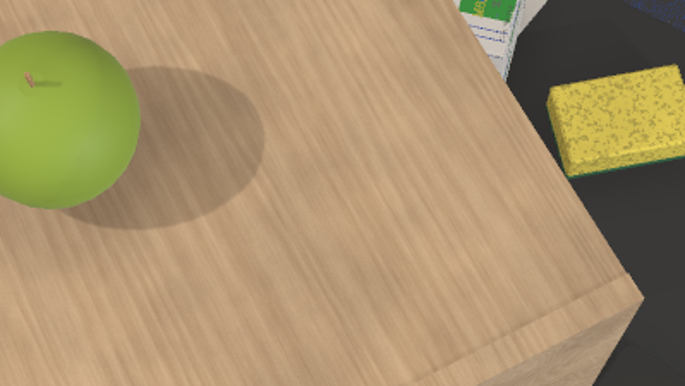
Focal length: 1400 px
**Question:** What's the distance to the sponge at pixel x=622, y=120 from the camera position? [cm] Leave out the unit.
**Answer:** 113.5

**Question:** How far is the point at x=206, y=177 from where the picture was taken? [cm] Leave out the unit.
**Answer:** 66.1

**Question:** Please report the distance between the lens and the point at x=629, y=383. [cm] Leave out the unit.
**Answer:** 108.8

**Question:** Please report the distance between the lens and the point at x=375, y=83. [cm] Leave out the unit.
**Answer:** 67.6

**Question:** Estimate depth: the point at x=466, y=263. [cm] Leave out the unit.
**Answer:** 64.3

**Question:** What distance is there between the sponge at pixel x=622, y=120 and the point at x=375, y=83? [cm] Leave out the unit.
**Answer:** 50.4

